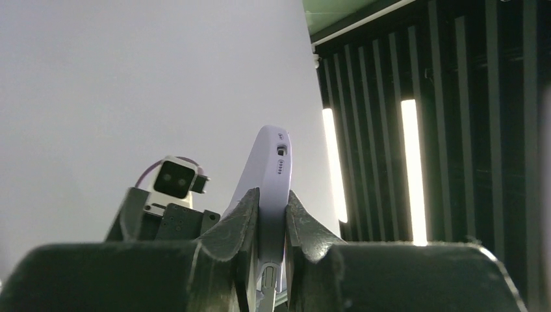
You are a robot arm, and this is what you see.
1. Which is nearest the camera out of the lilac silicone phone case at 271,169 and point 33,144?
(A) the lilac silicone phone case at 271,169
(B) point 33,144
(A) the lilac silicone phone case at 271,169
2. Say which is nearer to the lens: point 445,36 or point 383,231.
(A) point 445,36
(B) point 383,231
(A) point 445,36
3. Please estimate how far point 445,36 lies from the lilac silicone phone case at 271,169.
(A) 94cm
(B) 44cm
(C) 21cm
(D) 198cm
(D) 198cm
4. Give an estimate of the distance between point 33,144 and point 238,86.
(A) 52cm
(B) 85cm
(A) 52cm
